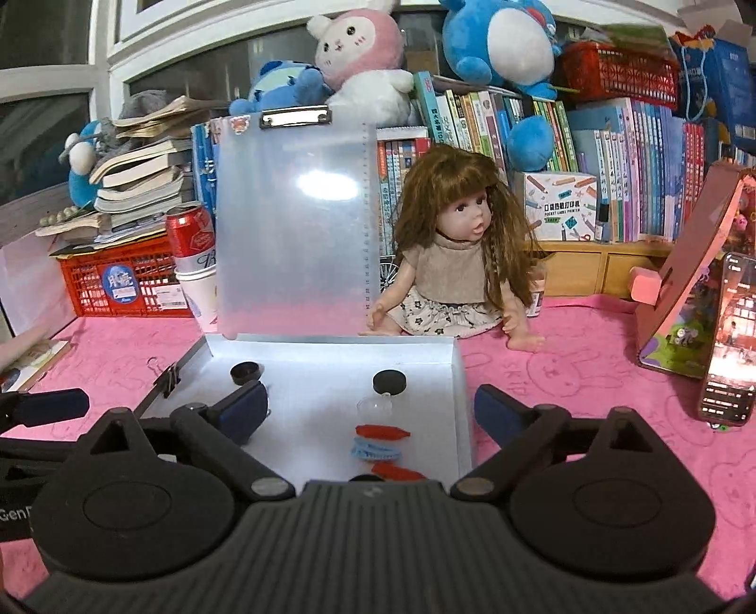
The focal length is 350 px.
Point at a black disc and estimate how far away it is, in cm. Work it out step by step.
Pixel: (390, 380)
Endpoints: (373, 382), (406, 382)
Size in pixels = 406 - 373 = 33 px
Real size ≈ 3.3 cm
Distance = focal length * real size / size in pixels = 350 * 3.3 / 33 = 35.0 cm
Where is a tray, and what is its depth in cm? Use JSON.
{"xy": [316, 380], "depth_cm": 35.7}
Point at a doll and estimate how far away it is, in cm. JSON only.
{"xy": [460, 233], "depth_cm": 37.8}
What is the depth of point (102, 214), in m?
0.443
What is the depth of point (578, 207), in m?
0.434
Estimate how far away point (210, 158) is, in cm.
44.3
